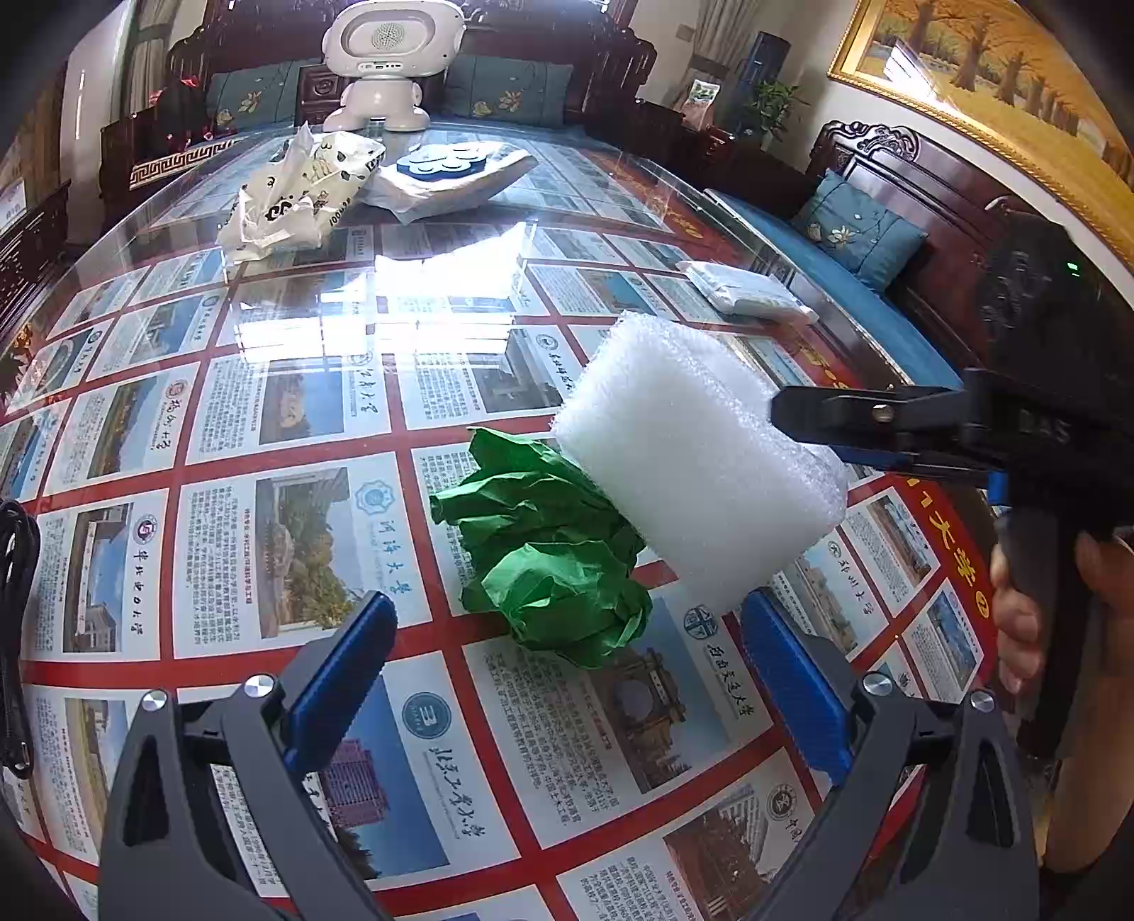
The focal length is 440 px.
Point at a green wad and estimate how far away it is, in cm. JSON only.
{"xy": [549, 545], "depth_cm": 12.7}
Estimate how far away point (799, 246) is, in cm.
109.9
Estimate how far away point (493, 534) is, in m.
0.135
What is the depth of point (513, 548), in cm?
13.5
